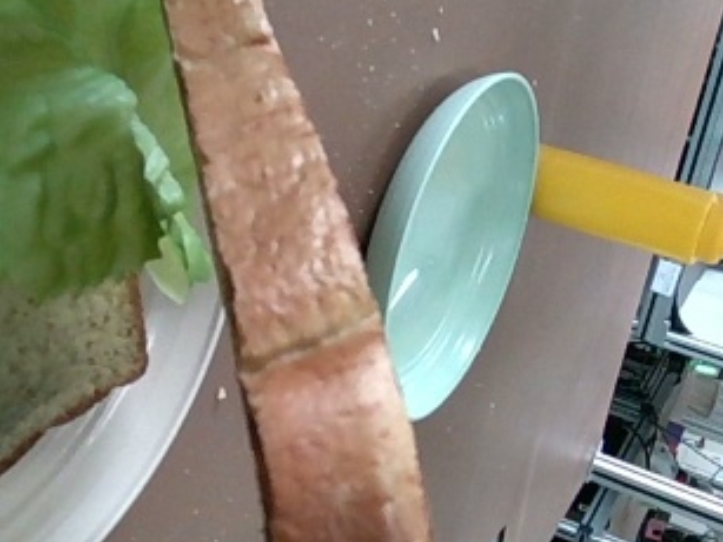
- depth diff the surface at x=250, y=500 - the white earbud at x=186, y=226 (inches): not in this picture
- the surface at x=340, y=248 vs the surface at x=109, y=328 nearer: surface at x=340, y=248
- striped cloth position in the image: striped cloth not visible
